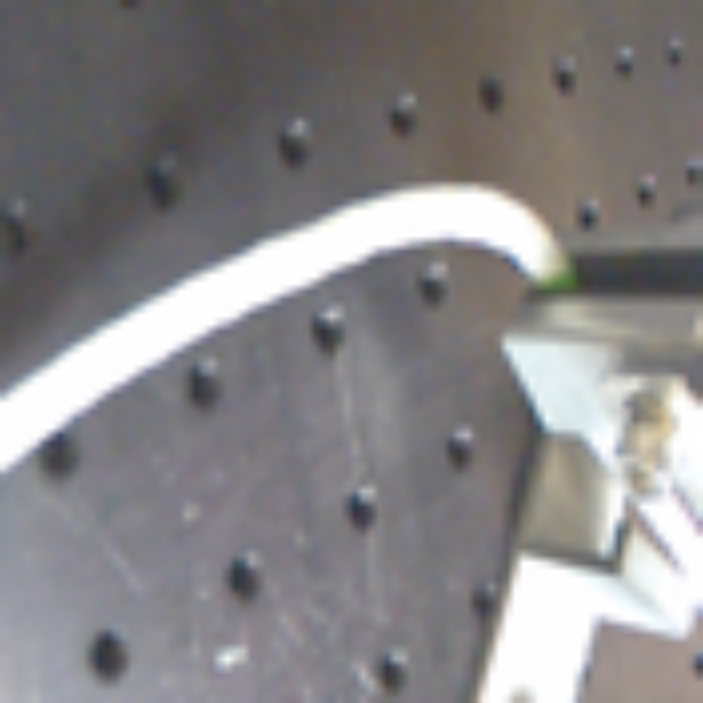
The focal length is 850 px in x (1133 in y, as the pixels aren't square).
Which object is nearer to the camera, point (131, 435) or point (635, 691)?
point (131, 435)

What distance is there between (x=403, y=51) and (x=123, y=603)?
0.089m

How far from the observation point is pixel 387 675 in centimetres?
15.2

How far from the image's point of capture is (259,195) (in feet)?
0.446

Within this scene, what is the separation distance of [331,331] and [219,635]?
4.3 cm

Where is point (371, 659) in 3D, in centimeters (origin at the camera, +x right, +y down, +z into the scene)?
(0.3, 4.1, 14.7)

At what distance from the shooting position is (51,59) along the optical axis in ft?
0.381

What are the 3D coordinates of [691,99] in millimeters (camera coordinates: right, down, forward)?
(91, -51, 213)

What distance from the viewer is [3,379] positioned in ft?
0.367

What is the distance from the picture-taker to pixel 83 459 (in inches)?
4.66

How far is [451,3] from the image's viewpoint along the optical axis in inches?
6.37

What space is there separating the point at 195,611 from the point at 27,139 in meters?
0.059

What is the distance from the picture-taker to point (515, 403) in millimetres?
169

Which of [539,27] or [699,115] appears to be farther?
[699,115]

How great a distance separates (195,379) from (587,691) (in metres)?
0.109

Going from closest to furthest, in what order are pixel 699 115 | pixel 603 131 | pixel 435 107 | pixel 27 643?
pixel 27 643
pixel 435 107
pixel 603 131
pixel 699 115

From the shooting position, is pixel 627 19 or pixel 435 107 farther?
pixel 627 19

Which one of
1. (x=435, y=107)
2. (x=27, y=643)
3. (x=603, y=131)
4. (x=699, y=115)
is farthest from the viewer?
(x=699, y=115)

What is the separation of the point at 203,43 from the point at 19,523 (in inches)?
2.44

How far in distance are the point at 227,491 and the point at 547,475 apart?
0.234 ft

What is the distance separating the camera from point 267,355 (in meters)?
0.137

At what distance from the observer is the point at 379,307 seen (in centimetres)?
15.0

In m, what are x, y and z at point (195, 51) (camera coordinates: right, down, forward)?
(-0.025, -0.035, 0.130)
